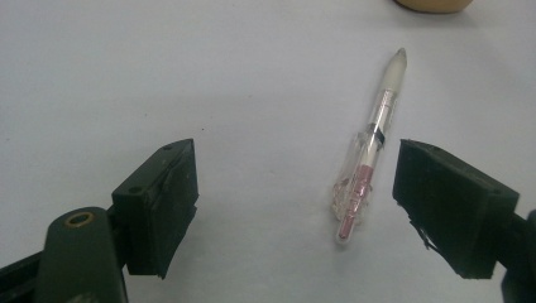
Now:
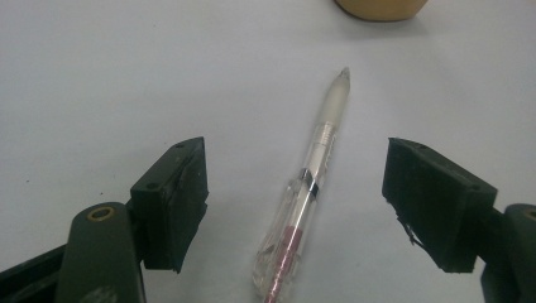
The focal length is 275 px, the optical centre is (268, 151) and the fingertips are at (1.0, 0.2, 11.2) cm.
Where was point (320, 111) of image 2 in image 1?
[379, 83]
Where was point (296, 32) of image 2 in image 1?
[355, 17]
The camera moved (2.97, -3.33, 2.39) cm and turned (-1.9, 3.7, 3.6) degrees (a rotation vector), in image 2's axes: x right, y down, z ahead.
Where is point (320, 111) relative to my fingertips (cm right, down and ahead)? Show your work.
Same point in image 1: (379, 83)
Lens distortion: small
Without the rotation = (379, 83) rotated by (1.9, -3.7, -3.6) degrees = (355, 69)
Disparity in y = 69 - 111 = -42 px
Pixels from centre = 69 - 151 = -82 px
Depth = (focal length * move down - pixels from centre * move ahead) / disparity = (275 * (-3.33) - (-82) * 2.39) / (-42) = (-915.75 - (-195.98)) / (-42) = -719.77 / (-42) = 17.1 cm
Right of the camera = (x - centre x) * depth / focal length = (320 - 268) * 17.1 / 275 = 3.2 cm
Down from the camera = (y - centre y) * depth / focal length = (111 - 151) * 17.1 / 275 = -2.5 cm
From the fingertips = (right, down, depth) - fingertips = (3.2, -2.5, 17.1) - (1.0, 0.2, 11.2) = (2.2, -2.7, 5.9) cm
Between the fingers? no
